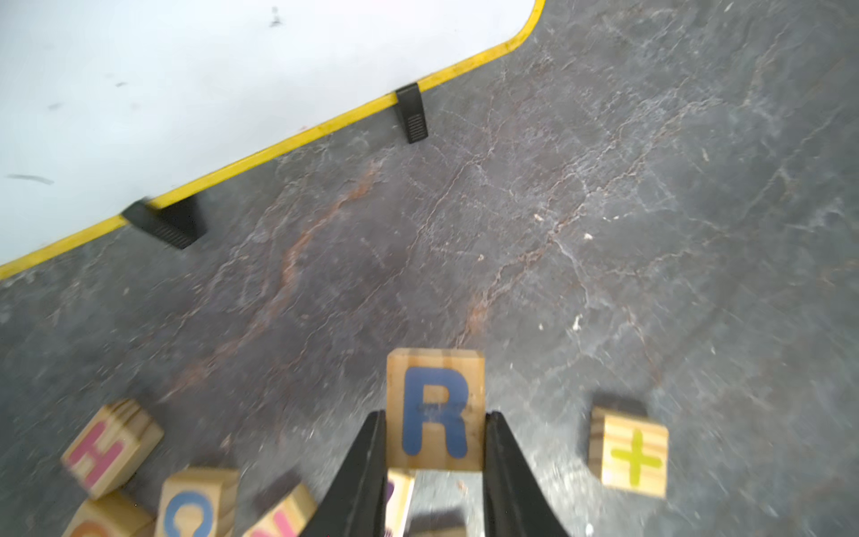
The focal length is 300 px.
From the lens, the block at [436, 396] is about 9 centimetres away.
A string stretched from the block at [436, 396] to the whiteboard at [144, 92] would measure 17 centimetres.
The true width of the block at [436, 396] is 3 centimetres.
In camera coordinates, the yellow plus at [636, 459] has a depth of 14 centimetres.
